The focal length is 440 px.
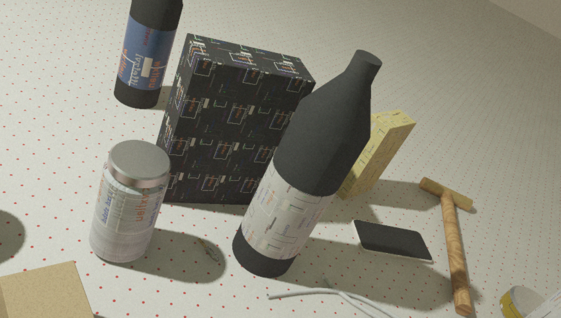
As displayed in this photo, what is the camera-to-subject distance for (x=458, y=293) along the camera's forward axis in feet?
2.23

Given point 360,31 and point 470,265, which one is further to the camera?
point 360,31

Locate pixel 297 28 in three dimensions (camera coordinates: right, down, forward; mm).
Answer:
(54, -421, 1420)

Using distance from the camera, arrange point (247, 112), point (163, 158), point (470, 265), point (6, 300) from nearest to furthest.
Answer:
point (6, 300), point (163, 158), point (247, 112), point (470, 265)

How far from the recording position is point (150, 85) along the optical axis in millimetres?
741

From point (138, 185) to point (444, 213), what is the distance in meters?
0.62

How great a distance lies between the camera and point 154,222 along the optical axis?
504 millimetres

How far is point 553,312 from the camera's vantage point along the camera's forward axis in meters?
0.50

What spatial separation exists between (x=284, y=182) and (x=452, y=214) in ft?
1.57

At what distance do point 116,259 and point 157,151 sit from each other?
0.449 feet

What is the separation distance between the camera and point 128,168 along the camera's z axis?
443mm

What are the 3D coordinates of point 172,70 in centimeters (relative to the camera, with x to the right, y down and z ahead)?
(-22.2, -18.2, 90.8)

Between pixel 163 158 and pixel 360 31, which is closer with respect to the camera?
pixel 163 158

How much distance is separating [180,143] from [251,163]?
4.35 inches

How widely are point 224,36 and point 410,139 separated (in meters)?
0.54

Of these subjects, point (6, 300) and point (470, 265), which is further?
point (470, 265)

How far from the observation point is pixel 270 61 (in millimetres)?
554

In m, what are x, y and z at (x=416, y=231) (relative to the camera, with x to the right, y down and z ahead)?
(0.242, 0.129, 0.785)

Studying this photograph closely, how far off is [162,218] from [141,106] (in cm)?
25.2

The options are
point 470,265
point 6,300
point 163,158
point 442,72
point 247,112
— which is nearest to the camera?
point 6,300

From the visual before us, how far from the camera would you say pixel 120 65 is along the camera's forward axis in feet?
2.39

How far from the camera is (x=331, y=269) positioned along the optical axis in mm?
643

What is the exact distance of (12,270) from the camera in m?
0.46
